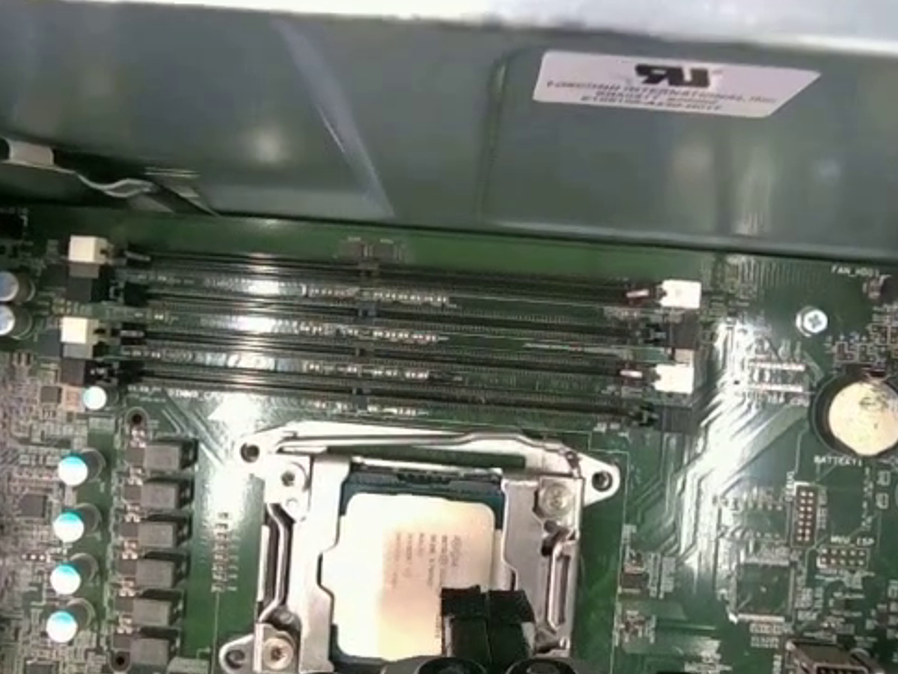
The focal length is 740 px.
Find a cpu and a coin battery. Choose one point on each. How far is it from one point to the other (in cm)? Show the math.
Cpu: pixel (396, 563), depth ~ 19.1 cm
Coin battery: pixel (863, 414), depth ~ 19.0 cm
Difference across the image ~ 12.8 cm
Depth difference = 19.1 - 19.0 = 0.1 cm
Straight-line distance = sqrt(difference across the image**2 + depth difference**2) = sqrt(12.8**2 + 0.1**2) = 12.8 cm
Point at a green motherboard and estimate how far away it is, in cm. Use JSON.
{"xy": [739, 518], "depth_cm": 19.7}
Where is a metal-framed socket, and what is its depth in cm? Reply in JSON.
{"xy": [279, 535], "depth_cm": 19.4}
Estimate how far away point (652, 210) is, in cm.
15.4
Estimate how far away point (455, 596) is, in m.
0.158
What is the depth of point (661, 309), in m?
0.184
